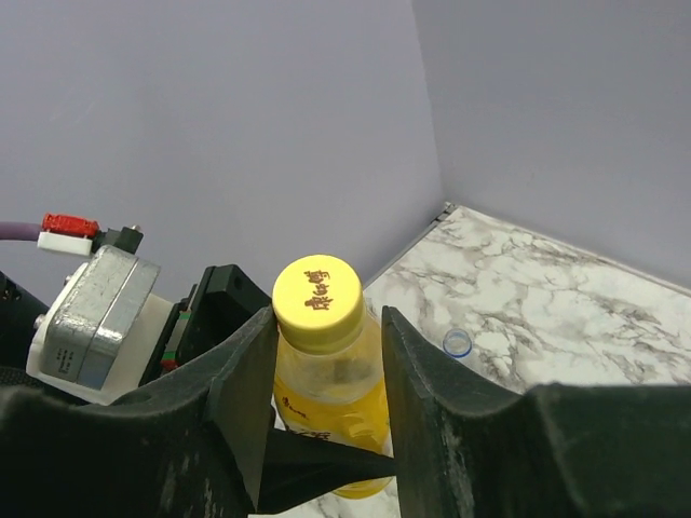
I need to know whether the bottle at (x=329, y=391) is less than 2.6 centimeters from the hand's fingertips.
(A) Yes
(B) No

(B)

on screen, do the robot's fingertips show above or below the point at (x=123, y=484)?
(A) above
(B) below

(A)

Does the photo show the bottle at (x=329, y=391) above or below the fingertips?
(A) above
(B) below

(B)

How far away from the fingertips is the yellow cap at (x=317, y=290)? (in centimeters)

1.6 centimeters

